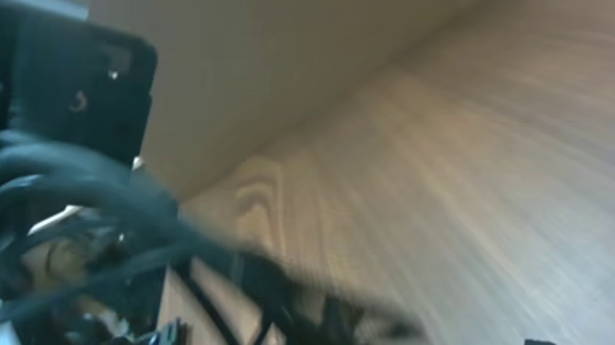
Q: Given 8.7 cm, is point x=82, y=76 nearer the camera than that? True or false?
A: false
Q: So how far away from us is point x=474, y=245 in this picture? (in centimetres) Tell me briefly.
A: 43.2 cm, roughly.
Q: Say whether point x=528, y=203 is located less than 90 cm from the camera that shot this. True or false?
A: true
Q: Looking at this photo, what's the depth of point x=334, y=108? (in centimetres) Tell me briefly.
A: Roughly 89.1 cm from the viewpoint.
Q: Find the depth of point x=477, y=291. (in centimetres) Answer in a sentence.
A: The depth is 38.9 cm.
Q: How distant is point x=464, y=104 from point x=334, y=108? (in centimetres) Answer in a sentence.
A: I get 30.6 cm.
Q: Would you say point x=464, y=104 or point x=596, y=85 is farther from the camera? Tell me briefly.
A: Looks like point x=464, y=104.
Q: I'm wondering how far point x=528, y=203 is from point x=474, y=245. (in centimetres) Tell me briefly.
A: Best guess: 6.5 cm.
